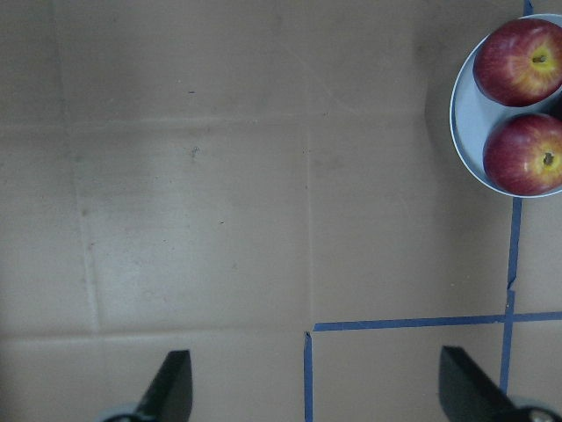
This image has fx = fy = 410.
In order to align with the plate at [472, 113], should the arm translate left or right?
right
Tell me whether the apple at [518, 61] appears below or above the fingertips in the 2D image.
above
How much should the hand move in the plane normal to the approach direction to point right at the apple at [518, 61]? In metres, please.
right 0.195 metres; up 0.171 metres
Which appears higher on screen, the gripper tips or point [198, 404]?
the gripper tips
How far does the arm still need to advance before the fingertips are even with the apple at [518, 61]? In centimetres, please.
21.3 centimetres
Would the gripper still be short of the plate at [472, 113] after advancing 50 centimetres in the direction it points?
nope
